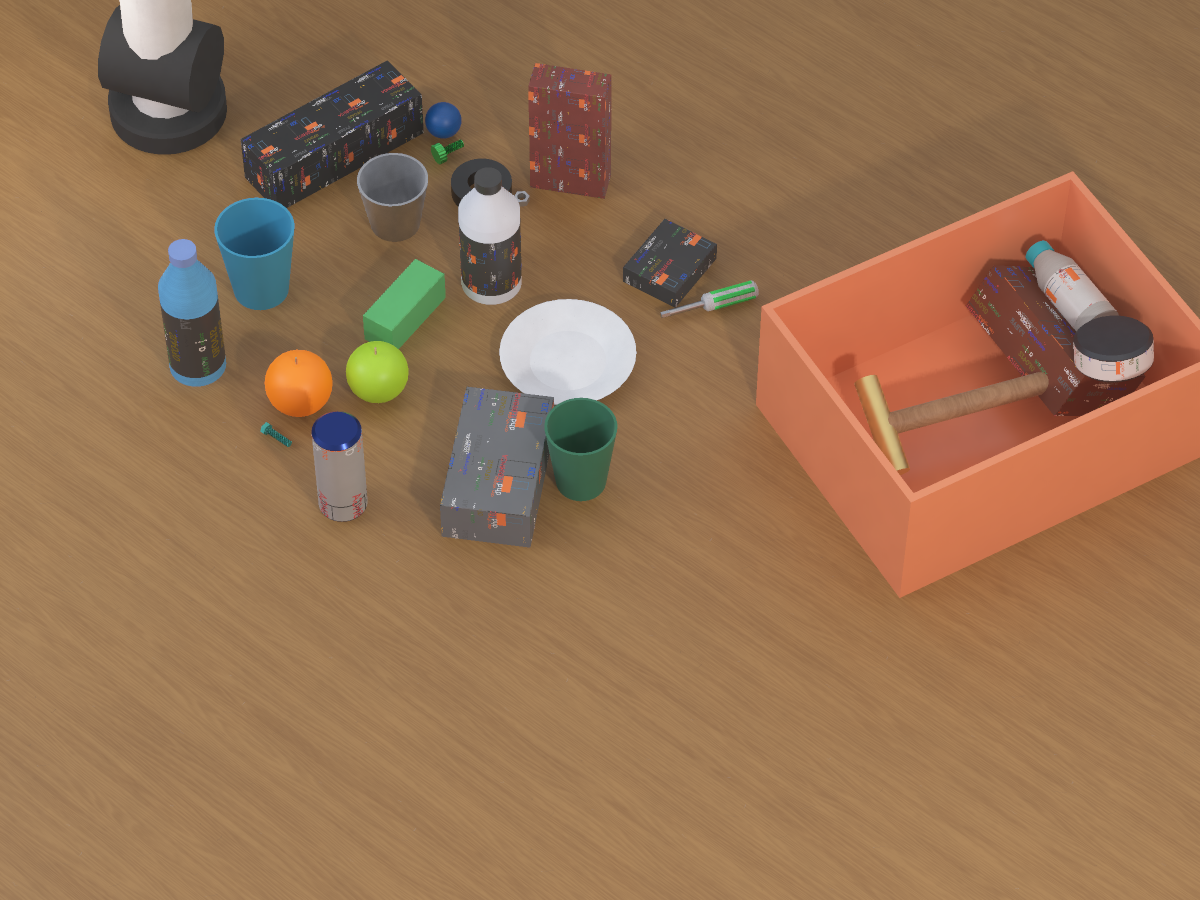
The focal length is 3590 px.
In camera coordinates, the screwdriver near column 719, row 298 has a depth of 4.05 meters.
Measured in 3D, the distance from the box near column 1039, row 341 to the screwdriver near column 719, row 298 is 0.37 meters.
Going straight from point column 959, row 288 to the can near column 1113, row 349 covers 0.24 meters.
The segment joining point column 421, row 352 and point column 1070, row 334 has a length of 0.72 meters.
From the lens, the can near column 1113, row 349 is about 3.84 meters away.
